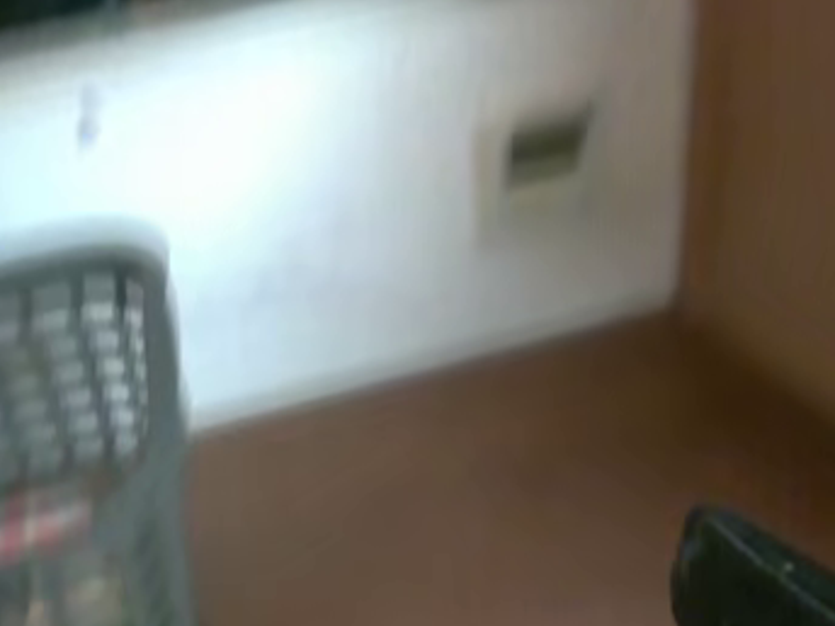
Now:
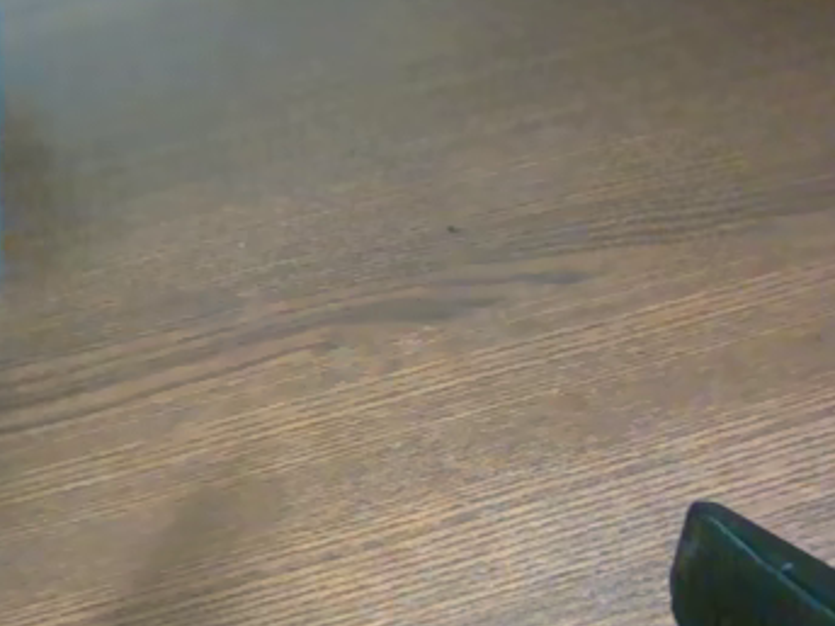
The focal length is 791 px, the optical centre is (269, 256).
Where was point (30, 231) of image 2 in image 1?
out of view
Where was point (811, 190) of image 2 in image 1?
out of view
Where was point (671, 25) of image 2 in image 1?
[624, 550]
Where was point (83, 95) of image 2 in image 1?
[231, 595]
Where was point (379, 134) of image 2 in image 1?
out of view
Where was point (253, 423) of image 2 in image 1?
out of view
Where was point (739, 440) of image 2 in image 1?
out of view
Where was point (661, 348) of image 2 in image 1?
out of view
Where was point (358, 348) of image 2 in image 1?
out of view
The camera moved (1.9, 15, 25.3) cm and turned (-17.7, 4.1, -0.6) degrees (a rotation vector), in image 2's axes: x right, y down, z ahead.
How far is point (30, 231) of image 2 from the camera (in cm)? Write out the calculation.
Same point in image 1: out of view, so can't triangulate
Depth ≈ 34.0 cm
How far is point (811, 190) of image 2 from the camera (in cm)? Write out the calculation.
Same point in image 1: out of view, so can't triangulate
Depth ≈ 31.0 cm
